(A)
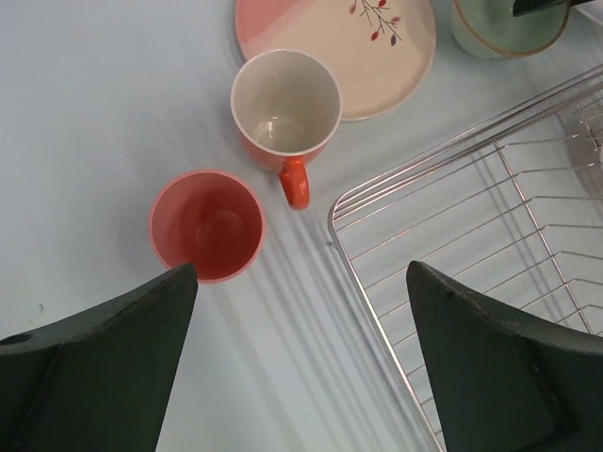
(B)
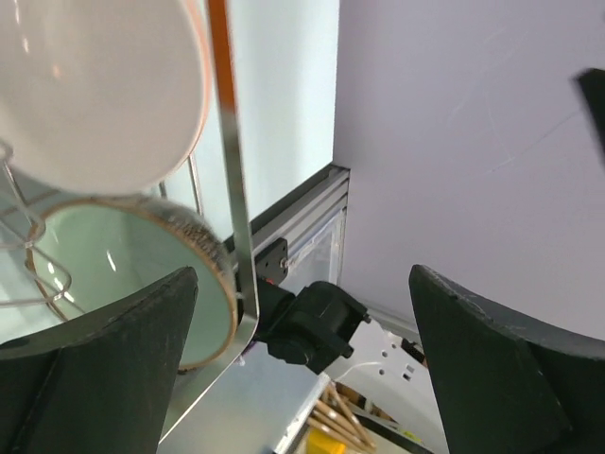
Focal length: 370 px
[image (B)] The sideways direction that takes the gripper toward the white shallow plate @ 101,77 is left.
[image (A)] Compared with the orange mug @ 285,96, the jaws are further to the right in the image.
